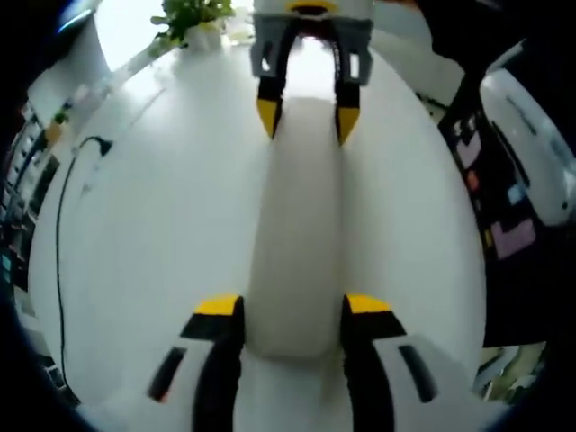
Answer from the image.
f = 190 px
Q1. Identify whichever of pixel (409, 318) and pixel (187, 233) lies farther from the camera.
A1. Pixel (187, 233).

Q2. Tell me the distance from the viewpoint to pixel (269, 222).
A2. Roughly 4.6 inches.

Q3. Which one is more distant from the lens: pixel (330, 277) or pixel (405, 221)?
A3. Pixel (405, 221).

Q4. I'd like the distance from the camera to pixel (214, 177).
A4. Roughly 6.7 inches.

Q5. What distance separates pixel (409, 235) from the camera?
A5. Roughly 5.5 inches.

